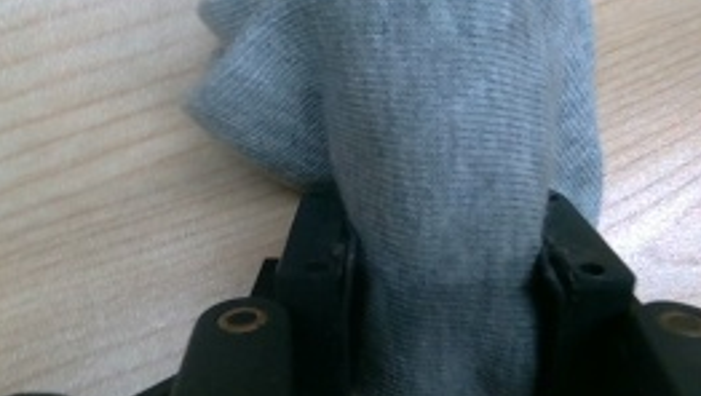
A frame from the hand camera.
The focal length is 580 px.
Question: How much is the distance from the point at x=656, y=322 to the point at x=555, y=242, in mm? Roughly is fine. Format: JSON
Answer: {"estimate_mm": 19}

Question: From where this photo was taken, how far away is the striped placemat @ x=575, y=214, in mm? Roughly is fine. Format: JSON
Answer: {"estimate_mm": null}

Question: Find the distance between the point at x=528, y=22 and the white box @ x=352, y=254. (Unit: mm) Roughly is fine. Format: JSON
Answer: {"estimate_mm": null}

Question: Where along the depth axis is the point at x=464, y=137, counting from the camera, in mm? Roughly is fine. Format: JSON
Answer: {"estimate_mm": 79}

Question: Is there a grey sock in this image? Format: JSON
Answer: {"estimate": true}

